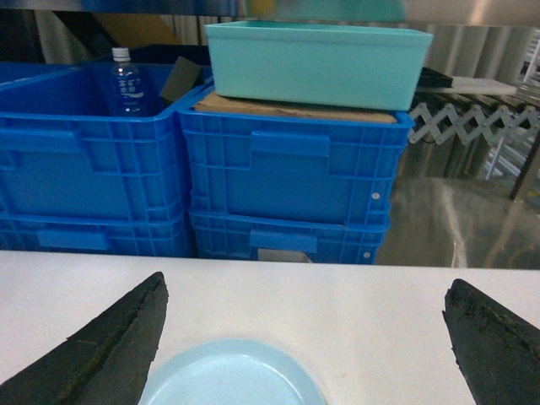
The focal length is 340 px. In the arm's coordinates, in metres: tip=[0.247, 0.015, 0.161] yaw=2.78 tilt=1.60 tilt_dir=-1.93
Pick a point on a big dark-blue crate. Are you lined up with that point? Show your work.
Big dark-blue crate: at (297, 169)
Going straight down, the gripper lands: below the image
Offset right in the image ≈ 0.015 m
Offset up in the image ≈ 0.366 m
Image right, in the arm's axes = (cos(yaw), sin(yaw)) = (cos(2.78), sin(2.78)) = (-0.935, 0.354)
Image up, in the arm's axes = (-sin(yaw), cos(yaw)) = (-0.354, -0.935)
Move = offset right × image right + offset up × image up = 0.015 × (-0.935, 0.354) + 0.366 × (-0.354, -0.935) = (-0.144, -0.337) m
Goal = tip + move = (0.247, 0.015) + (-0.144, -0.337) = (0.103, -0.322) m
Length of the move = √((-0.144)² + (-0.337)²) = 0.366 m
Lined up (within 0.02 m)? 0.366 ≥ 0.02, so no
